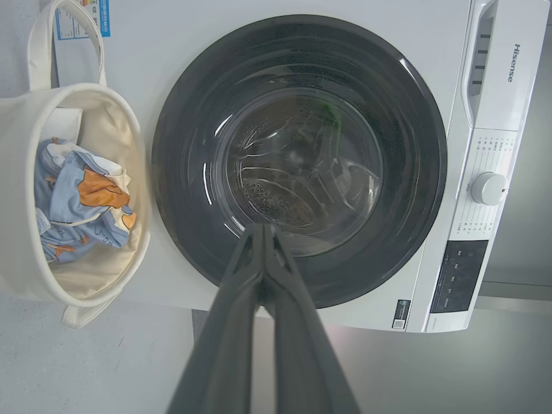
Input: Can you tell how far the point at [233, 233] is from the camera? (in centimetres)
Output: Close to 54 centimetres.
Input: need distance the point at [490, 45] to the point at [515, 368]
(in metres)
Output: I'd say 1.31 metres.
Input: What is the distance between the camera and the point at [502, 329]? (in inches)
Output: Looks like 43 inches.
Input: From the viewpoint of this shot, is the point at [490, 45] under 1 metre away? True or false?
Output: true
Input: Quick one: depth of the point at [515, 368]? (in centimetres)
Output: 112 centimetres or so.
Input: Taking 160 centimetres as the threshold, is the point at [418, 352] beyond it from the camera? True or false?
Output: false
